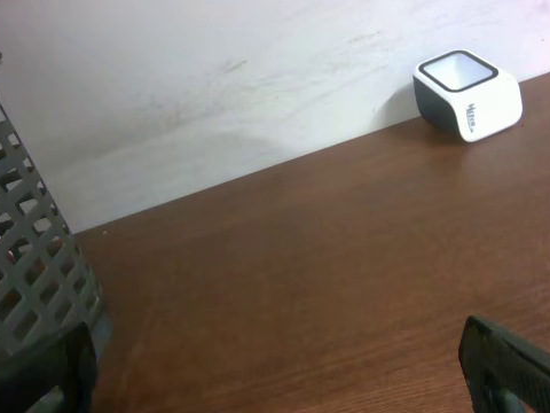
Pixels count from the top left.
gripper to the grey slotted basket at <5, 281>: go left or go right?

My answer: left.

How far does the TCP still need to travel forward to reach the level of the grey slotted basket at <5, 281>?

Close to 16 centimeters.

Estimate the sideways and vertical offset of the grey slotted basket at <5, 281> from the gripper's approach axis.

Move 21 centimeters to the left and 10 centimeters down.

